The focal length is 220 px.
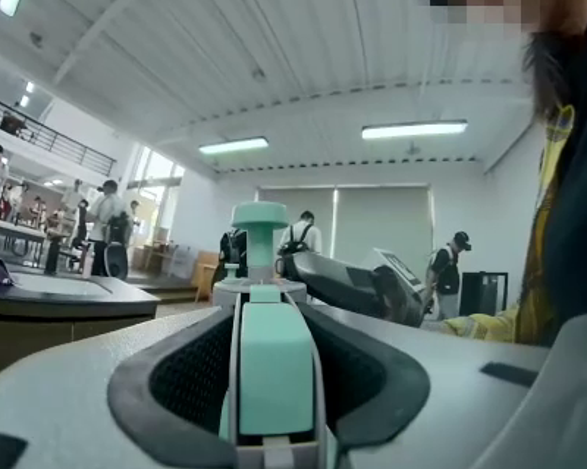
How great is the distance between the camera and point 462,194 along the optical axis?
3669 millimetres

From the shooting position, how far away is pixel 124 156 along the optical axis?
691.5 cm

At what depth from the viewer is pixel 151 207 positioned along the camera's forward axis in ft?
18.14

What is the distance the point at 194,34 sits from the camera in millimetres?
1444

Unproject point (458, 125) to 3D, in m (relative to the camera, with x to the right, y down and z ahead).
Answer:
(1.884, -1.114, 2.036)

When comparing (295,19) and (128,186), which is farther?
(128,186)

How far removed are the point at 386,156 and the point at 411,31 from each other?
2514 millimetres

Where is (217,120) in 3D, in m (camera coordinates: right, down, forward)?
(-1.104, -1.690, 2.878)

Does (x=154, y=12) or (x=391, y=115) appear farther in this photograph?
(x=391, y=115)

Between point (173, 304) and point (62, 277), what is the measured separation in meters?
3.23

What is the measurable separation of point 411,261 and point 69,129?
11.13m

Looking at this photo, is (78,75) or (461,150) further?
(461,150)

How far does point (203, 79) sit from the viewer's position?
2.10m

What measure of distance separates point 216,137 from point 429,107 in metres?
3.37

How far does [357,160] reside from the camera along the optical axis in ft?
13.46

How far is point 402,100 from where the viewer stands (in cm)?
212.4

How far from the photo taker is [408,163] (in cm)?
398.1

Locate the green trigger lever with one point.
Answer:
(278, 367)
